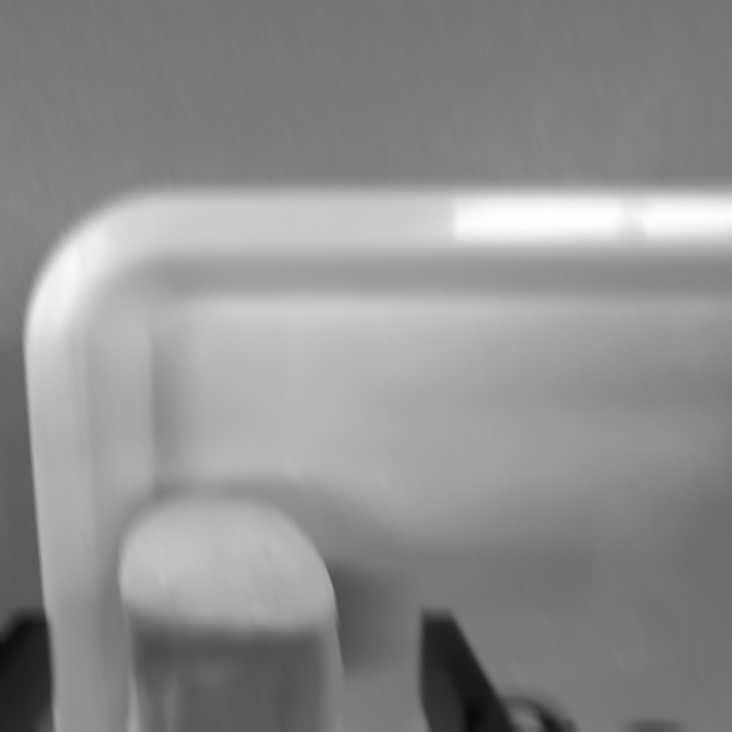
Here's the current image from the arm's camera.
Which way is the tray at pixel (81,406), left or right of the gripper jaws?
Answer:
Left.
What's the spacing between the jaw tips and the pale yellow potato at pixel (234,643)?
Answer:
Approx. 0.6 centimeters.
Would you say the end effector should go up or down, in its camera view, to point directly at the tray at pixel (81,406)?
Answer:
Up.
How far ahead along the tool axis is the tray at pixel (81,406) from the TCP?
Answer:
Approx. 2.0 centimeters.
